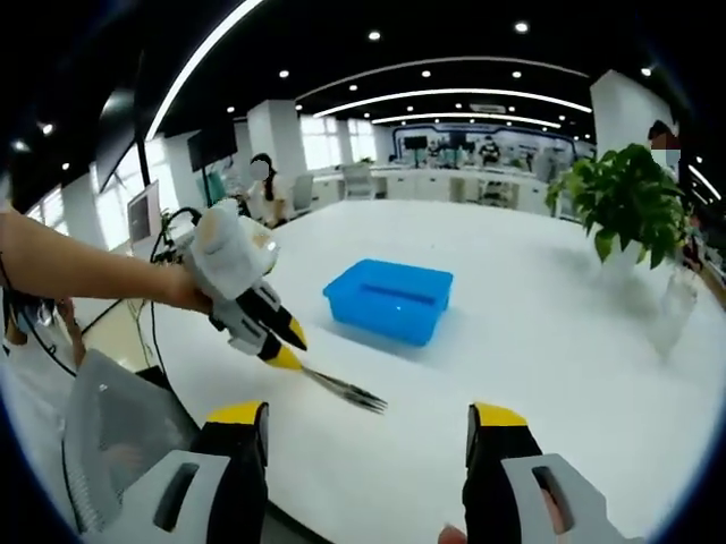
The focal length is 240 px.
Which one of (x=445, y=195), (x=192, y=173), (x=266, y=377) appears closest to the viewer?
(x=266, y=377)

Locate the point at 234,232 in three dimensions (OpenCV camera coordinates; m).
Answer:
(-0.097, -0.043, 0.155)

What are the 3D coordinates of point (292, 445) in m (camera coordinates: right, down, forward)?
(-0.074, 0.156, 0.198)

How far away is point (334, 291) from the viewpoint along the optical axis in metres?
0.372

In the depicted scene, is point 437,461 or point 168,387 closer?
point 437,461

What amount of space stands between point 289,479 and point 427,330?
0.228 meters

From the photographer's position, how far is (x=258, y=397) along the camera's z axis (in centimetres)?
25.3

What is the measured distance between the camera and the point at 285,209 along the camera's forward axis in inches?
87.70

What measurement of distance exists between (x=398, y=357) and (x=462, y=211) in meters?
0.780

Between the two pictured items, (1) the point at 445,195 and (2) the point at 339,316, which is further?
(1) the point at 445,195

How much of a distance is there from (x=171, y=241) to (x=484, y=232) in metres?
1.118

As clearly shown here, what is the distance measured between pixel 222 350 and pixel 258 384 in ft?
0.365

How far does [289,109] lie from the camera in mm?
3430

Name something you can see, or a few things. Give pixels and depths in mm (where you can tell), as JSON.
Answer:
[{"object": "mesh chair", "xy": [115, 435]}, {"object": "tweezers", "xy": [346, 392], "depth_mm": 254}, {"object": "container", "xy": [388, 297], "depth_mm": 400}]

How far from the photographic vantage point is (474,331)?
1.016 feet

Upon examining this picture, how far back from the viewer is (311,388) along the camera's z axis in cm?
26.3

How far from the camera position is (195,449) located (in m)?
0.074

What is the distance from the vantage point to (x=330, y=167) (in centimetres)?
536.4
